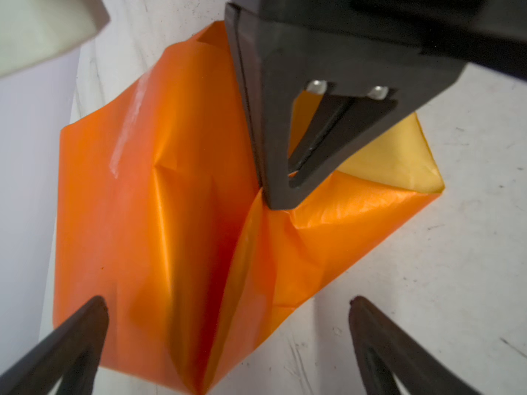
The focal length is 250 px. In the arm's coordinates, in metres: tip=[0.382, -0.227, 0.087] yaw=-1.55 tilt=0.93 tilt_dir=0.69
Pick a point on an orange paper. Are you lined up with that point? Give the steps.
Orange paper: pixel (203, 267)
Going straight down, the gripper lands at: (231, 312)
Offset right in the image ≈ -0.008 m
Offset up in the image ≈ 0.016 m
Image right, in the arm's axes = (cos(yaw), sin(yaw)) = (cos(-1.55), sin(-1.55)) = (0.021, -1.000)
Image up, in the arm's axes = (-sin(yaw), cos(yaw)) = (1.000, 0.021)
Move = offset right * image right + offset up * image up = -0.008 * (0.021, -1.000) + 0.016 * (1.000, 0.021) = (0.016, 0.008) m
Target = tip + move = (0.382, -0.227) + (0.016, 0.008) = (0.398, -0.219) m
Distance to move = sqrt(0.016^2 + 0.008^2) = 0.018 m
Lined up (within 0.02 m)? 0.018 < 0.02, so yes
